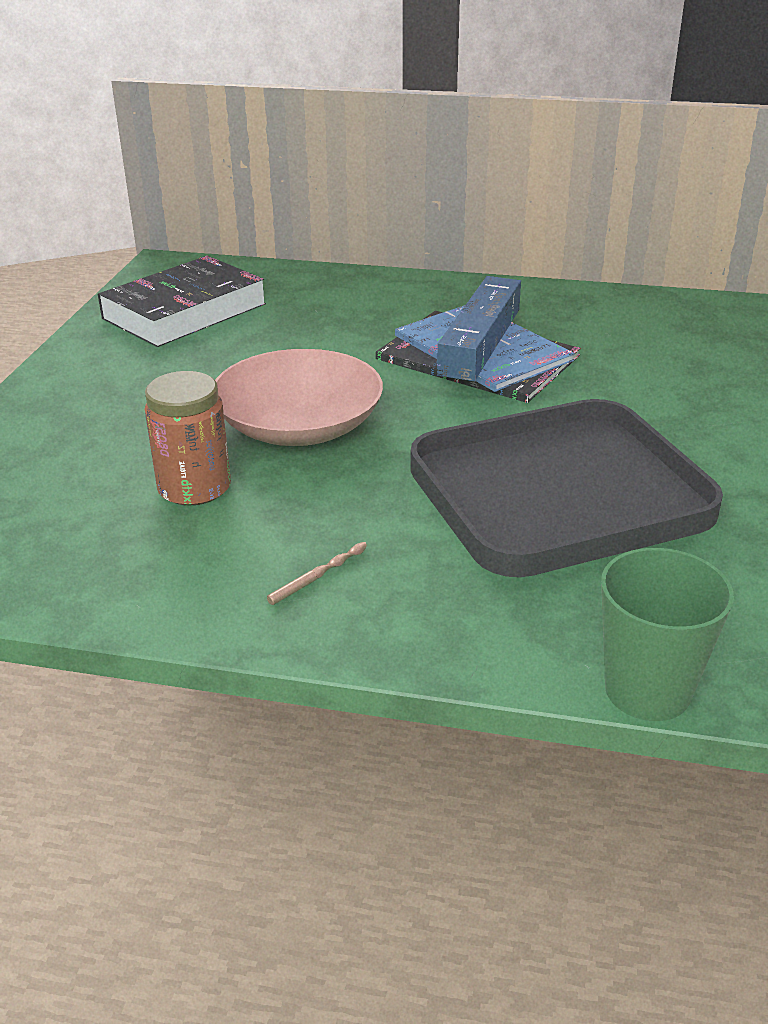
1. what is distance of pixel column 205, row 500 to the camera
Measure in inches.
39.9 inches
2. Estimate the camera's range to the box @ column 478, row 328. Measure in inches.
47.3 inches
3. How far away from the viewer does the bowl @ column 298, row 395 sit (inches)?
46.7 inches
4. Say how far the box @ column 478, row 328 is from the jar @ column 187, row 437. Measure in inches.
15.5 inches
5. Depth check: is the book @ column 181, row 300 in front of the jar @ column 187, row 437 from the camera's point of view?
no
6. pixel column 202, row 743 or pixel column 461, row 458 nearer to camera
pixel column 461, row 458
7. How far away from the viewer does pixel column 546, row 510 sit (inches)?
39.5 inches
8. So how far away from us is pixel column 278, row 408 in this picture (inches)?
45.9 inches
